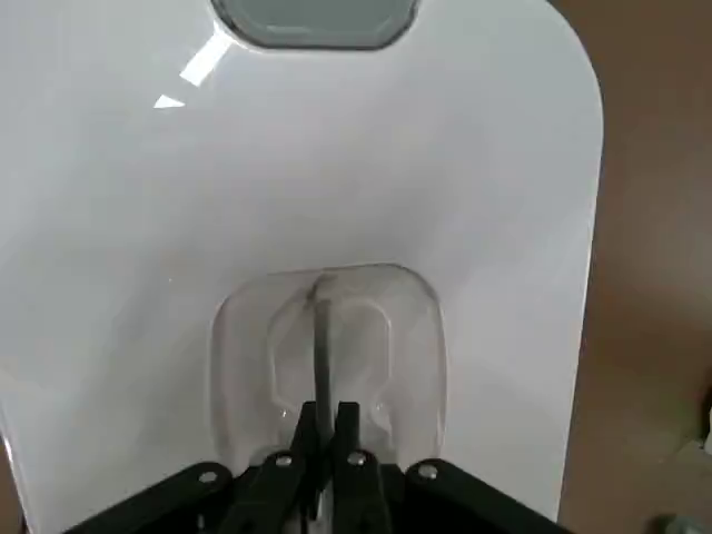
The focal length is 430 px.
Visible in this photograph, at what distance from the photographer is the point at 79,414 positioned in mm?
154

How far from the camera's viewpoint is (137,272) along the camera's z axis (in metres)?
0.15

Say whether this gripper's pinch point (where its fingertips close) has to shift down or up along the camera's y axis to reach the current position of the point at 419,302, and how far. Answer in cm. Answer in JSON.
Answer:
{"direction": "up", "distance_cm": 4.1}

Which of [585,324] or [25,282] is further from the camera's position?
[585,324]

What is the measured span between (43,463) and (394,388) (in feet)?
0.44

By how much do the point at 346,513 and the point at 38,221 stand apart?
133mm

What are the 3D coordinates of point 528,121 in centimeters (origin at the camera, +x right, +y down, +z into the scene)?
(6.8, -5.8, 16.9)

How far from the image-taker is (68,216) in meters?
0.14

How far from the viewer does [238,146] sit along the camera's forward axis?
147 millimetres

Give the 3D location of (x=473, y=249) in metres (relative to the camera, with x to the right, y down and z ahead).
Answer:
(0.047, -0.008, 0.176)

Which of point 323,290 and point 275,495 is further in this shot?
point 323,290

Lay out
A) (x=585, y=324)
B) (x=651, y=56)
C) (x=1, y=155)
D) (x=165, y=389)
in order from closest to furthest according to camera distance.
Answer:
(x=1, y=155), (x=165, y=389), (x=651, y=56), (x=585, y=324)

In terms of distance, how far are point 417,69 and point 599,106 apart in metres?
0.08

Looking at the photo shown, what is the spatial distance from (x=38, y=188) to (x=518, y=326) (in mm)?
187

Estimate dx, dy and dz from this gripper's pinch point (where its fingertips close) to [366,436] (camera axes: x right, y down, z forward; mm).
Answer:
(12, 14, 20)

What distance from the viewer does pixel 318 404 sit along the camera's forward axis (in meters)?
0.15

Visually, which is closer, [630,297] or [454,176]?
[454,176]

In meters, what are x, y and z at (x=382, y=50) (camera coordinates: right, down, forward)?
(0.009, -0.076, 0.148)

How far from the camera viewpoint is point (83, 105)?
135 mm

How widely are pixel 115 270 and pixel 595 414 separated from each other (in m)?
0.45

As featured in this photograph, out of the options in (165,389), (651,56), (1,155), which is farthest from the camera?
(651,56)

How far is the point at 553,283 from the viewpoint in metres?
0.18

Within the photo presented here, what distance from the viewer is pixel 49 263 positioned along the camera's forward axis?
142 millimetres

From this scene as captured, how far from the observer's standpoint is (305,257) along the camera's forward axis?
16.1 centimetres

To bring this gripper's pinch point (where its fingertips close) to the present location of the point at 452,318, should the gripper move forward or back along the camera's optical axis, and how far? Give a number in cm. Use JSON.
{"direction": "forward", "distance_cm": 2.6}

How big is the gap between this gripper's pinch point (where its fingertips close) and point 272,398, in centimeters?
2.8

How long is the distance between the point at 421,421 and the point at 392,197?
0.315ft
